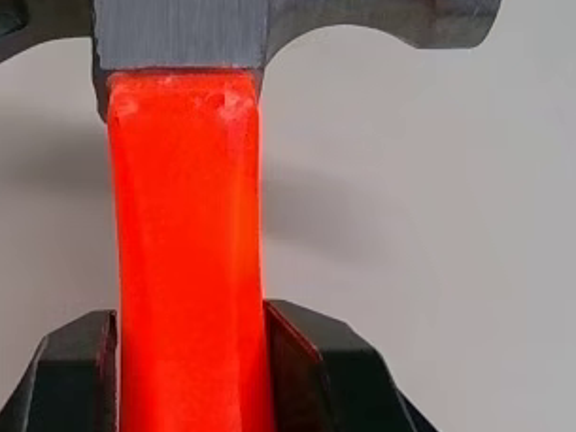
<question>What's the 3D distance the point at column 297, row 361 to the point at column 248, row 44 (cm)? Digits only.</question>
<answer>4.4</answer>
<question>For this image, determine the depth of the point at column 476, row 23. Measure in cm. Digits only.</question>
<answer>11.5</answer>
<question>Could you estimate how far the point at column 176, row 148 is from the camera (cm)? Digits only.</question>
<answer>9.2</answer>
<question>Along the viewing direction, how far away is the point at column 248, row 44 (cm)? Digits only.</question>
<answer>10.0</answer>
